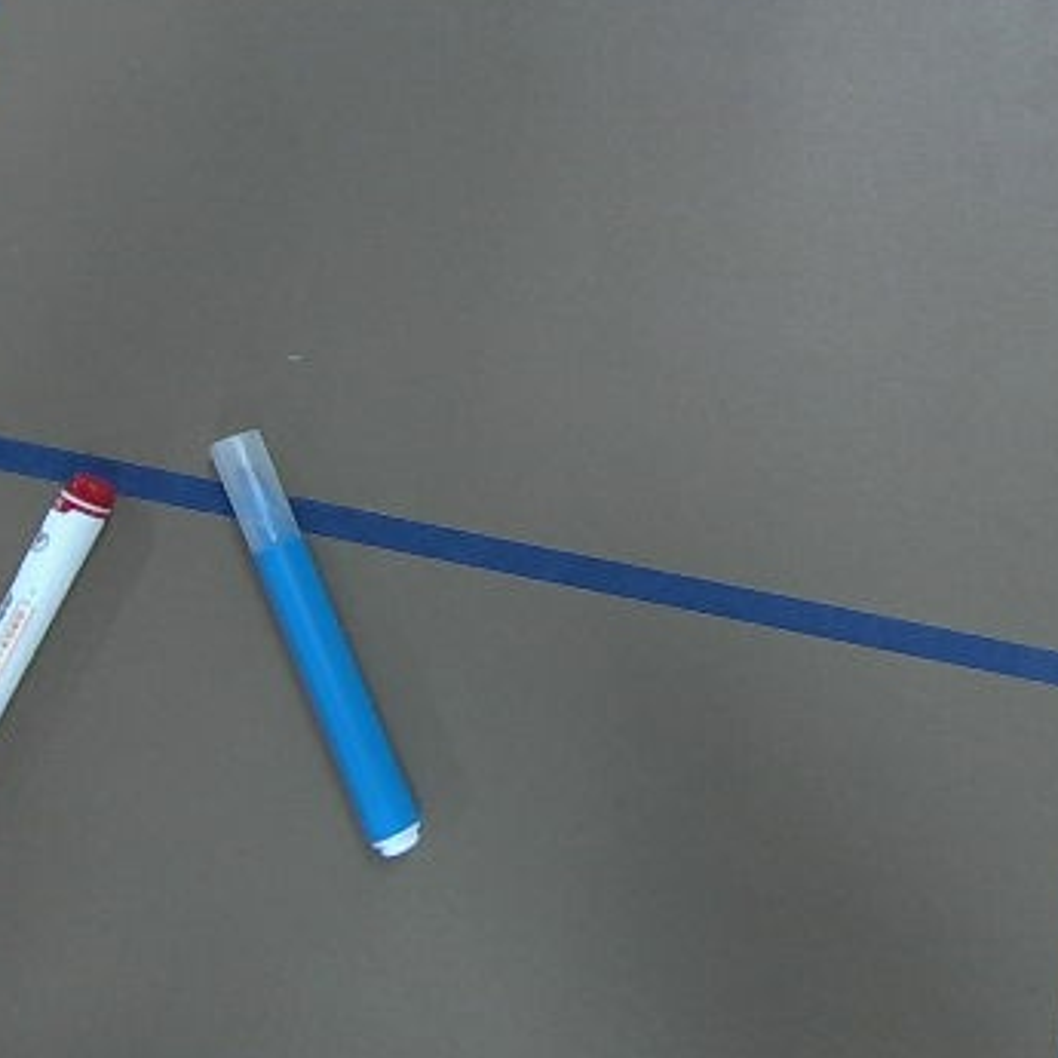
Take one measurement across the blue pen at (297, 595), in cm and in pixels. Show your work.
Actual size ~ 13.3 cm
Opposite edges: (230, 436), (403, 849)
Size in pixels = sqrt((403 - 230)**2 + (849 - 436)**2) = 448 px
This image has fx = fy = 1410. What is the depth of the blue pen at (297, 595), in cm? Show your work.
Depth = focal length * actual size / size in pixels = 1410 * 13.3 / 448 = 41.9 cm
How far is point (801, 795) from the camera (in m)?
0.430
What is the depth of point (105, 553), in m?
0.433
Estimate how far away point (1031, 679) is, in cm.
43.2
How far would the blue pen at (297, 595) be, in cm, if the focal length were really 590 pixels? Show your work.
Depth = focal length * actual size / size in pixels = 590 * 13.3 / 448 = 17.5 cm
